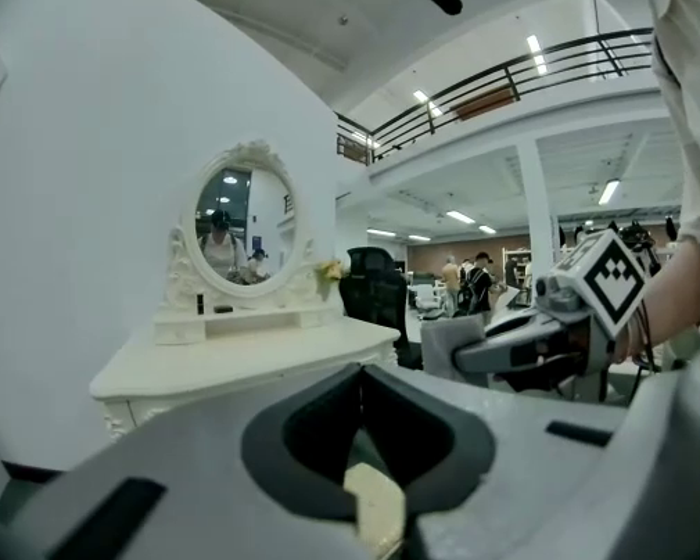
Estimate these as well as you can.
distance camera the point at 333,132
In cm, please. 115.4 centimetres
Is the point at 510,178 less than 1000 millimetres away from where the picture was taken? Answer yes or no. no
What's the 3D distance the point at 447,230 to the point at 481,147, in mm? 3518 millimetres
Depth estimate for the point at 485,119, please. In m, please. 1.774 metres
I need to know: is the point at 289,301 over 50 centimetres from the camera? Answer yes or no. yes
